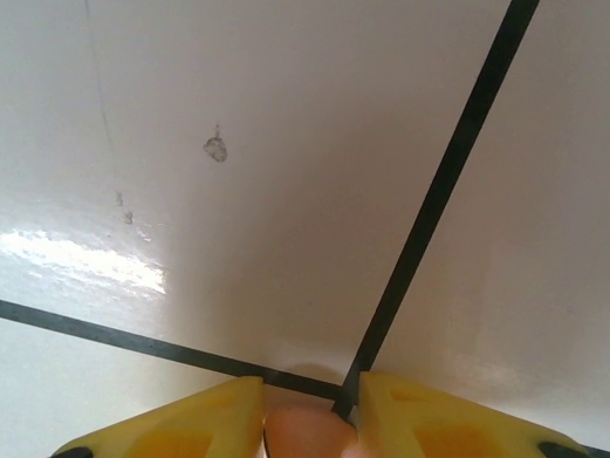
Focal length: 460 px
What depth does the camera see pixel column 50, row 277 at? Roughly is fine.
around 8 cm
Pixel column 602, row 4 — depth? Roughly is fine.
around 7 cm
Give the depth of pixel column 417, row 305 relative to the camera. Roughly is fine.
around 9 cm
What's the camera depth reading for pixel column 267, row 79? Roughly is fine.
around 7 cm
Is distance camera to pixel column 255, row 234 smaller than 10 cm?
yes
